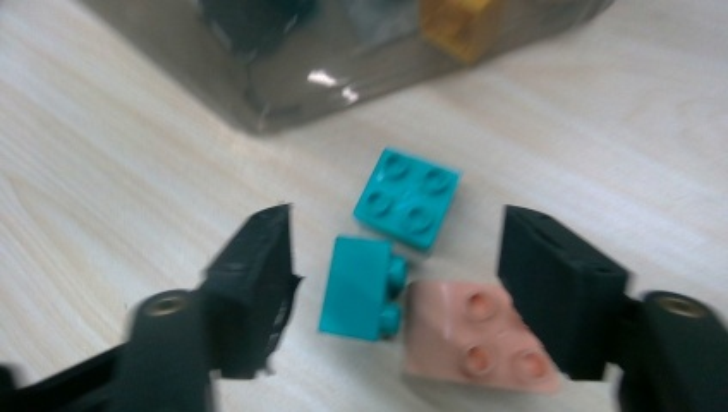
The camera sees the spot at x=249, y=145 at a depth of 18.3 cm.
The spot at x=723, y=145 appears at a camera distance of 14.8 cm.
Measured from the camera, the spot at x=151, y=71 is 21.0 cm away.
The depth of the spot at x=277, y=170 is 17.5 cm.
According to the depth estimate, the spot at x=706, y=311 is 6.0 cm from the camera.
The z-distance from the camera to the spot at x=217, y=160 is 18.3 cm.
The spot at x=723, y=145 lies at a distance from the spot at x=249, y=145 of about 20.2 cm.
